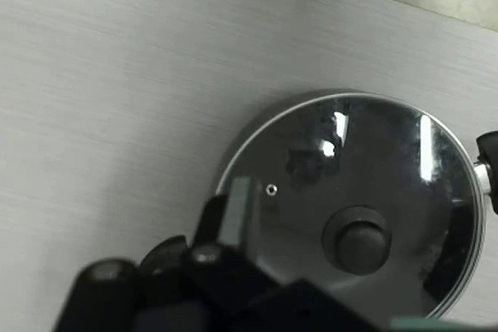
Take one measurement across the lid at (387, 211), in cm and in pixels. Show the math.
True size ≈ 23.3 cm
Endpoints: (240, 148), (478, 251)
Size in pixels = √((478 − 240)² + (251 − 148)²) = 259 px
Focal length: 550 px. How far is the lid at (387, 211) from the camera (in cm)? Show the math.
Depth = focal length × true size ÷ size in pixels = 550 × 23.3 ÷ 259 = 49.5 cm
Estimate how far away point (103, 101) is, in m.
0.561
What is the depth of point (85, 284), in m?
0.104
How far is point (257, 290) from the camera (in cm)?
10.3
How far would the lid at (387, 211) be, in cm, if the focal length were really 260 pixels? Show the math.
Depth = focal length × true size ÷ size in pixels = 260 × 23.3 ÷ 259 = 23.4 cm
